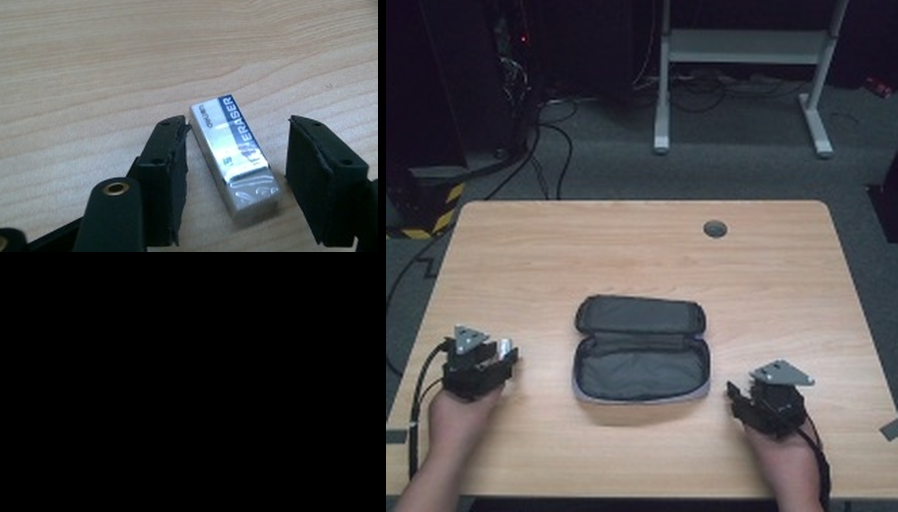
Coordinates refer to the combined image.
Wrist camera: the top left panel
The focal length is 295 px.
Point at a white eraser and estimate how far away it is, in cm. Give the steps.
Location: (233, 158)
Endpoints: (211, 100), (262, 217)
Span in the image = sqrt((262 - 211)**2 + (217 - 100)**2) = 128 px
Physical span ~ 4.6 cm
Distance = focal length * physical span / span in the image = 295 * 4.6 / 128 = 10.6 cm
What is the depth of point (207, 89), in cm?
13.1
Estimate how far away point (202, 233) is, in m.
0.100
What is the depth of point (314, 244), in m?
0.100
